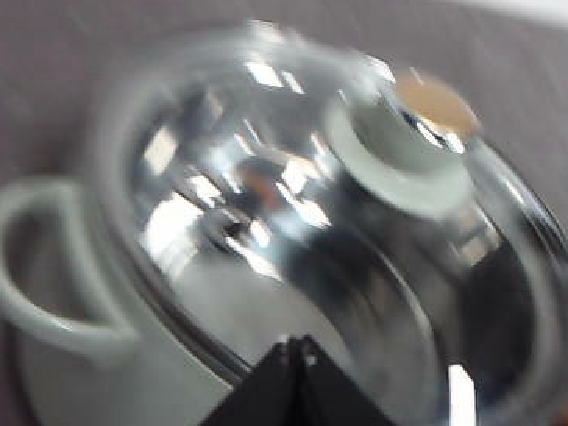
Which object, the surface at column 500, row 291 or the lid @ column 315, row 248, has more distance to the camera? The lid @ column 315, row 248
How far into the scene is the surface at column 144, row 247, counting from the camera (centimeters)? 23.8 centimeters
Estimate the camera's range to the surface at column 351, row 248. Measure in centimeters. 42.5 centimeters
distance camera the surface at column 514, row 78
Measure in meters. 0.842 meters
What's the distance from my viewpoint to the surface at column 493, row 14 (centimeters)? 96.5 centimeters
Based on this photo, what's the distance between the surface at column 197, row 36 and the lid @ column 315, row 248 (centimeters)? 15.4 centimeters
